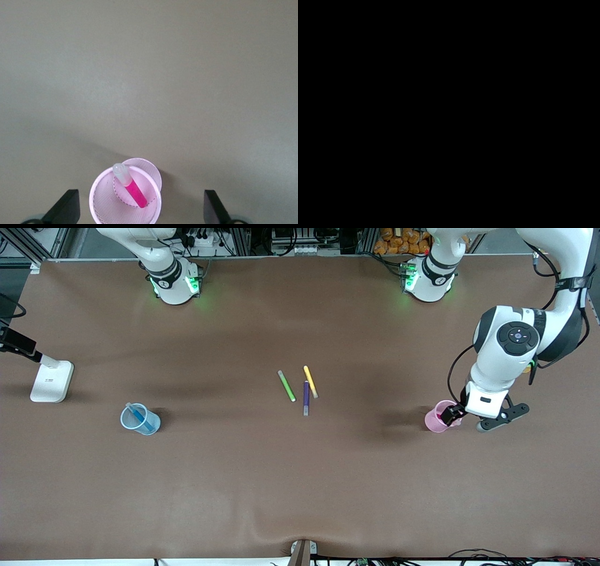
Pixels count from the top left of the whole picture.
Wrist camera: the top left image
Input: In this picture, the pink marker at [129, 186] is left of the gripper or right?
Output: Left
Input: sideways move needed to align with the pink cup at [125, 205], in centimetres?
Output: Left: 4 centimetres
Input: Depth estimate for the pink marker at [129, 186], please. Report lengths in centimetres.
Output: Around 27 centimetres
Input: What is the up/down distance the TCP must travel in the tool frame to align with the pink cup at [125, 205], in centimetres?
Output: Down: 9 centimetres
Input: How far in front of the end effector tip, along its axis, is the pink cup at [125, 205], in centimetres?
Output: Around 17 centimetres
